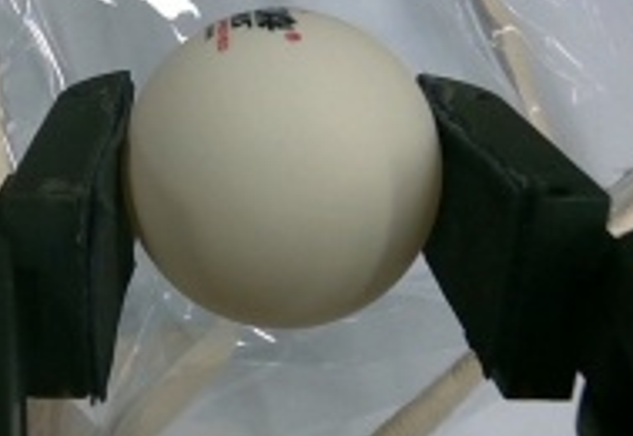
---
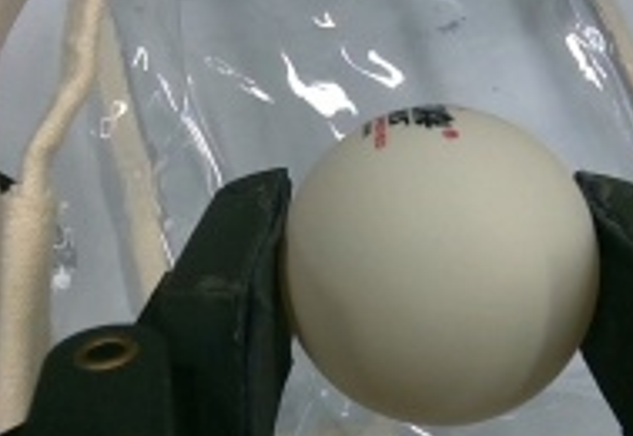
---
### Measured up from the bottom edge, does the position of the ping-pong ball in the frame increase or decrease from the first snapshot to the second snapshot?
Decrease

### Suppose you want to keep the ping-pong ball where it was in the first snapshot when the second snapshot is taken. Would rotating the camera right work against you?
No

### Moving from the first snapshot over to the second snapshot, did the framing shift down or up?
Up

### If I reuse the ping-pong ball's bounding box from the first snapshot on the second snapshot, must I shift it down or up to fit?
Down

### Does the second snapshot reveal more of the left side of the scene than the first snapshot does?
Yes

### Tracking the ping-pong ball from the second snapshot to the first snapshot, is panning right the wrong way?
Yes

